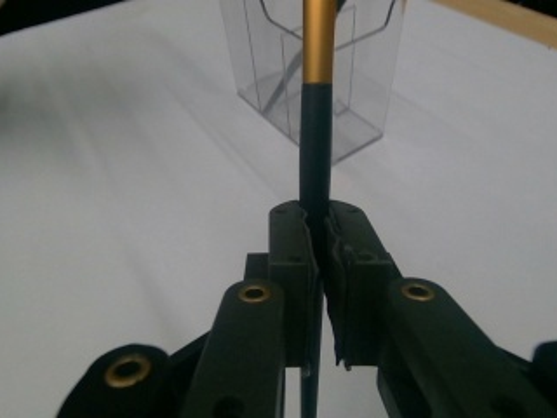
[request] I want to know how far the spot at pixel (556, 25) is from the camera. (Unit: cm) Just the number.
[reply] 40.0
[request] Where along the depth axis is the spot at pixel (310, 37), counting from the camera in cm? Just the number.
[reply] 7.4
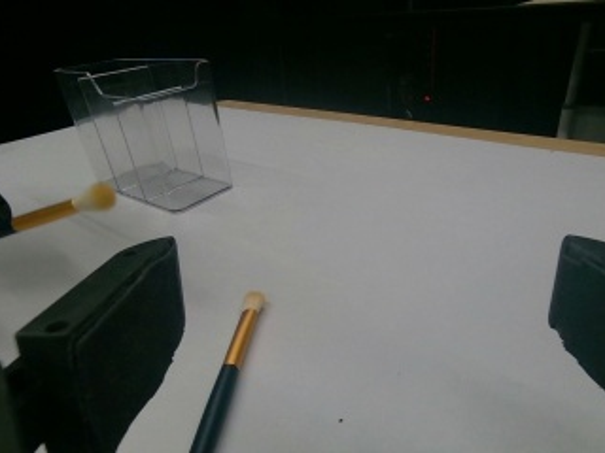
[request] I want to know how far the spot at pixel (545, 287) is from the camera. (Unit: cm) Just the number.
[reply] 19.7
[request] Where along the depth axis is the spot at pixel (205, 270), counting from the camera in cm? Just the number.
[reply] 24.4
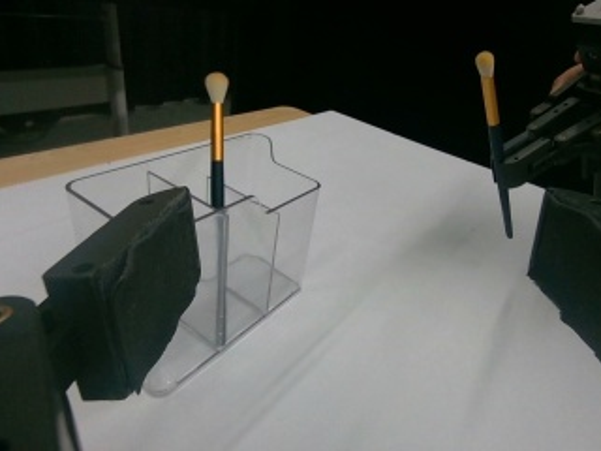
[request] I want to know how far the spot at pixel (344, 337) is from the camera. (Unit: cm) Just the number.
[reply] 27.0
[request] Where along the depth axis is the spot at pixel (107, 53), counting from the camera in cm? Just the number.
[reply] 161.3
